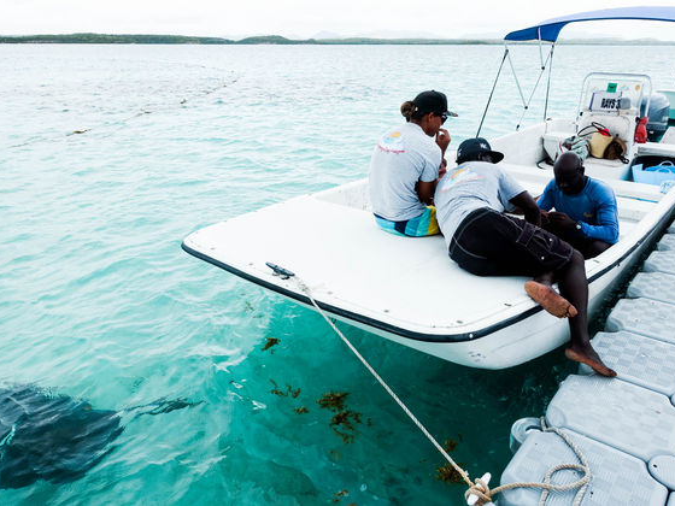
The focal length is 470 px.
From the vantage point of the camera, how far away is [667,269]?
4176 mm

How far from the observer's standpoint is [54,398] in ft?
13.2

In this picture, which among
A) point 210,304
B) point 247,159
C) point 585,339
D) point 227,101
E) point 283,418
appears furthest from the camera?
point 227,101

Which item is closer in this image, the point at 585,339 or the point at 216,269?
the point at 585,339

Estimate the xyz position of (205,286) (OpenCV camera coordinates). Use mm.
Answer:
(-1659, 416, 5879)

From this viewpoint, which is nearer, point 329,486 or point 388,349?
point 329,486

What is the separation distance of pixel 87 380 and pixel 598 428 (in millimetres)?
4058

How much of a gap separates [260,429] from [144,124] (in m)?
15.5

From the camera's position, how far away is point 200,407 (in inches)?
151

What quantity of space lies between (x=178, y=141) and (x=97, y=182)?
176 inches

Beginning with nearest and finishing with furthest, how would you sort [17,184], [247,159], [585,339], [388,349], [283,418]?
[585,339], [283,418], [388,349], [17,184], [247,159]

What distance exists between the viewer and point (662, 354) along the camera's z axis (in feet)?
9.94

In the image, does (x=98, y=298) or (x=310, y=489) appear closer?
(x=310, y=489)

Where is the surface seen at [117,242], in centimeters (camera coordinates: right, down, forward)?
(-335, -16, 711)

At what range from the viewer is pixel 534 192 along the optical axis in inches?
219

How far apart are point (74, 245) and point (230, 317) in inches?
135

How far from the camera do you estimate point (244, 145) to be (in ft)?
45.1

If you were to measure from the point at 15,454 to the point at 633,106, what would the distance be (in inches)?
359

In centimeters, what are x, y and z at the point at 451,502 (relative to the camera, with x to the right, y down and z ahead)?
(70, 154, 288)

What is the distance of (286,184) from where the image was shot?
10.2 metres

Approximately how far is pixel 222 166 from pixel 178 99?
45.7 feet

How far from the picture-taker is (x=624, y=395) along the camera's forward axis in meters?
2.70

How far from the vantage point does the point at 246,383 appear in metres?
4.06
